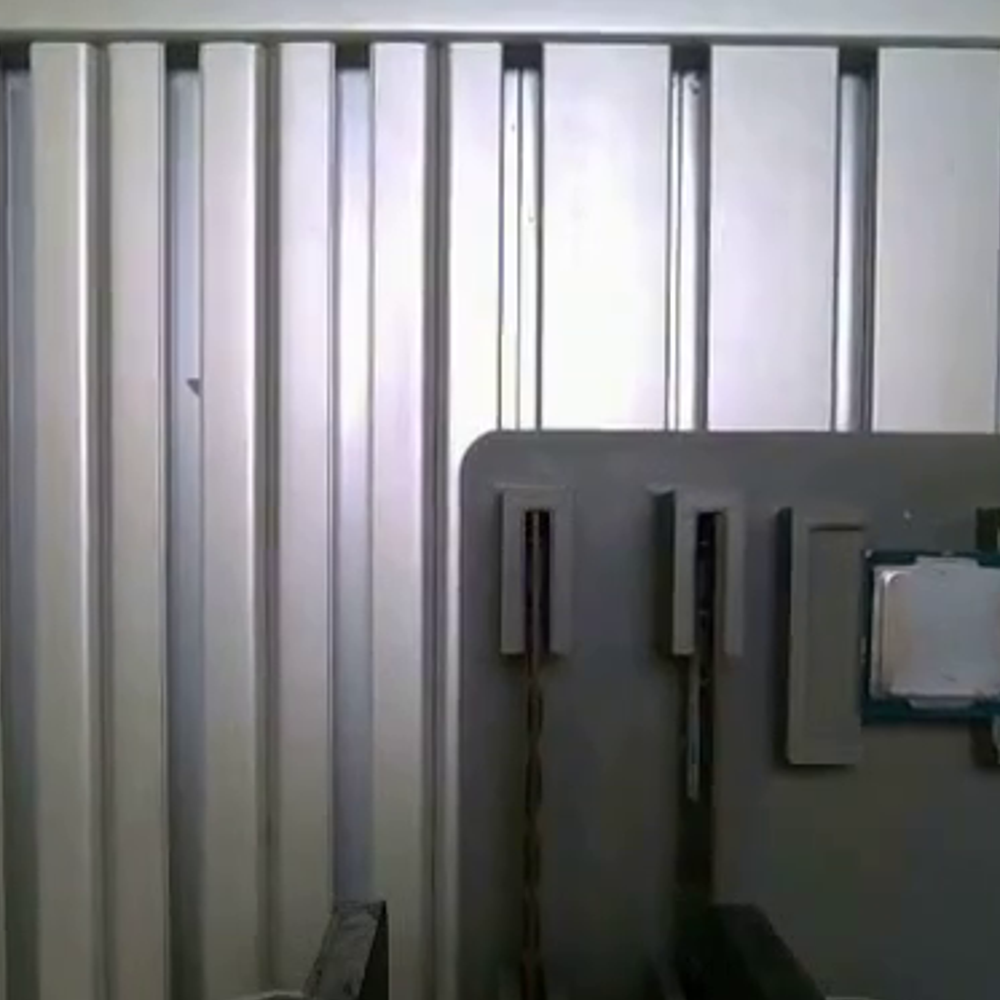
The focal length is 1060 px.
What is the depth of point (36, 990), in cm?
25.1
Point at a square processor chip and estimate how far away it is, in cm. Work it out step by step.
Position in the image: (939, 607)
Opposite edges: (945, 553), (945, 717)
Size in the image = 717 - 553 = 164 px
True size ~ 3.6 cm
Depth = focal length * true size / size in the image = 1060 * 3.6 / 164 = 23.3 cm
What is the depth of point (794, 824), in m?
0.244
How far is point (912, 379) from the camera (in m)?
0.246
